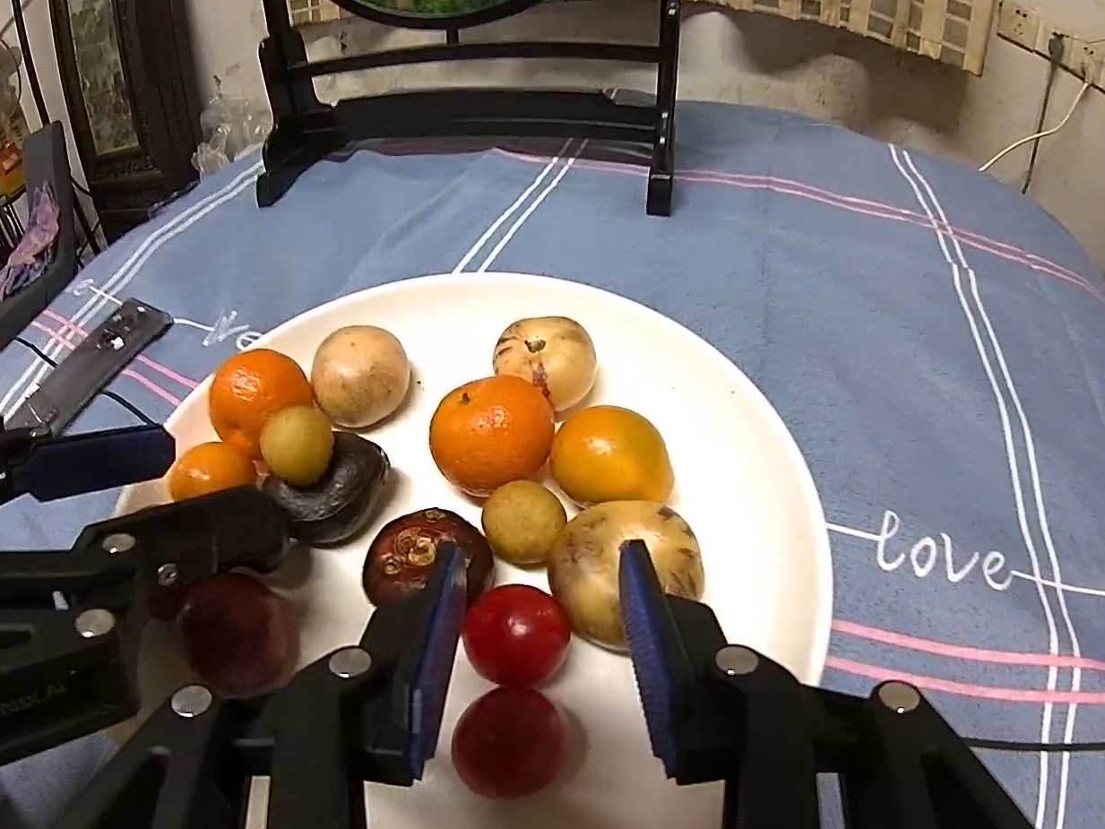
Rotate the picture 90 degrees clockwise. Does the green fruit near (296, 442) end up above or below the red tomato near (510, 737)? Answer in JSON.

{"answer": "above"}

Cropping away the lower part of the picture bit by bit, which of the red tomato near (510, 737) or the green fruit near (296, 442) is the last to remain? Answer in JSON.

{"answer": "the green fruit"}

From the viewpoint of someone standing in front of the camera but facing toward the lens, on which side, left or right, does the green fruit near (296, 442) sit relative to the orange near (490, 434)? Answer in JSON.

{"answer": "right"}

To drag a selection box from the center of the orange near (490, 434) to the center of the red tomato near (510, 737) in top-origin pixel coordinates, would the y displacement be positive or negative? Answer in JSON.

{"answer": "positive"}

